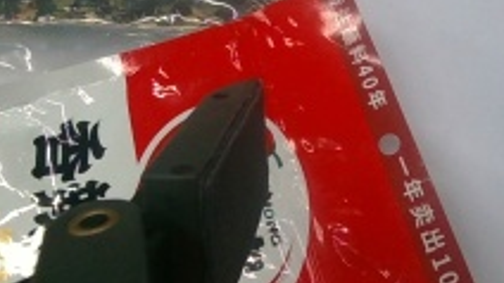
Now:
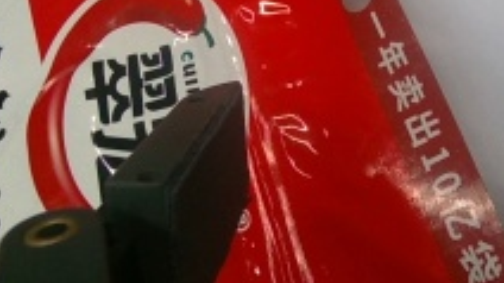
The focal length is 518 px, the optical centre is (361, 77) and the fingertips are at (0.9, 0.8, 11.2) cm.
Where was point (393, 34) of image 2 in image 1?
[414, 174]
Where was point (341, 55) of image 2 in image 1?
[376, 185]
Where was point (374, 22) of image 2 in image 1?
[401, 164]
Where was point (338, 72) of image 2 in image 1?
[374, 196]
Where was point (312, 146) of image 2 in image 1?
[353, 247]
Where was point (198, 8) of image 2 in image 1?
[269, 136]
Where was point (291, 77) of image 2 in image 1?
[339, 196]
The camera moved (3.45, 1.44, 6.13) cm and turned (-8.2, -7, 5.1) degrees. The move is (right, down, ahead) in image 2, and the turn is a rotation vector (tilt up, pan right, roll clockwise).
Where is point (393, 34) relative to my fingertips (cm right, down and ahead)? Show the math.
Match in image 1: (414, 174)
Lens distortion: small
Corrected for the turn = (414, 174) rotated by (8.2, 7, -5.1) degrees = (483, 92)
Disparity in x = 483 - 393 = 90 px
Pixels from centre = 483 - 361 = 122 px
Depth = (focal length * move right - pixels from centre * move ahead) / disparity = (518 * 3.45 - 122 * 6.13) / 90 = (1787.1 - 747.86) / 90 = 1039.24 / 90 = 11.5 cm
Right of the camera = (x - centre x) * depth / focal length = (393 - 361) * 11.5 / 518 = 0.7 cm
Down from the camera = (y - centre y) * depth / focal length = (34 - 77) * 11.5 / 518 = -1.0 cm
Offset = (right, down, depth) - fingertips = (0.7, -1.0, 11.5) - (0.9, 0.8, 11.2) = (-0.2, -1.8, 0.3) cm
Between the fingers? maybe
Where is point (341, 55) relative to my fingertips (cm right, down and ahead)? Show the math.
Match in image 1: (376, 185)
Lens distortion: small
Corrected for the turn = (376, 185) rotated by (8.2, 7, -5.1) degrees = (445, 106)
Disparity in x = 445 - 341 = 104 px
Pixels from centre = 445 - 361 = 84 px
Depth = (focal length * move right - pixels from centre * move ahead) / disparity = (518 * 3.45 - 84 * 6.13) / 104 = (1787.1 - 514.92) / 104 = 1272.18 / 104 = 12.2 cm
Right of the camera = (x - centre x) * depth / focal length = (341 - 361) * 12.2 / 518 = -0.5 cm
Down from the camera = (y - centre y) * depth / focal length = (55 - 77) * 12.2 / 518 = -0.5 cm
Offset = (right, down, depth) - fingertips = (-0.5, -0.5, 12.2) - (0.9, 0.8, 11.2) = (-1.4, -1.3, 1.0) cm
Between the fingers? maybe
